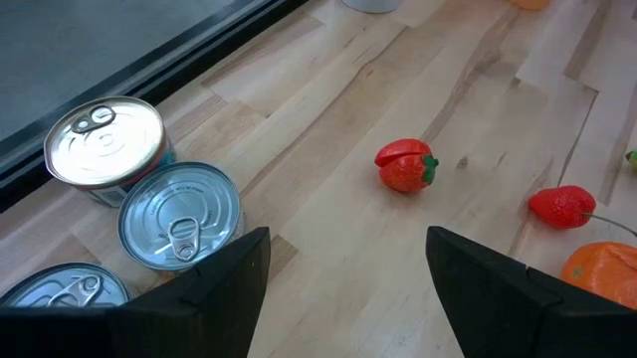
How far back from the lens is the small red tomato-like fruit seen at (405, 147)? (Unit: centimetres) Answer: 26.5
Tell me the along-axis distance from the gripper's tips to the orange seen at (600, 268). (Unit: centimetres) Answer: 8.7
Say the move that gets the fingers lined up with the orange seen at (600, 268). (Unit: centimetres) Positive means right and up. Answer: +17.8, -7.3
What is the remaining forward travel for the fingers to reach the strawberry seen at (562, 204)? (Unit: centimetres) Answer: 14.1
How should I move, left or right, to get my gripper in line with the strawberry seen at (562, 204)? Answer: right
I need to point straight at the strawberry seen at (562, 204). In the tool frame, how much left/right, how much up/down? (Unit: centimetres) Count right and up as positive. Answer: +18.5, -5.0
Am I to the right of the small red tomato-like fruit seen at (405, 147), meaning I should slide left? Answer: no
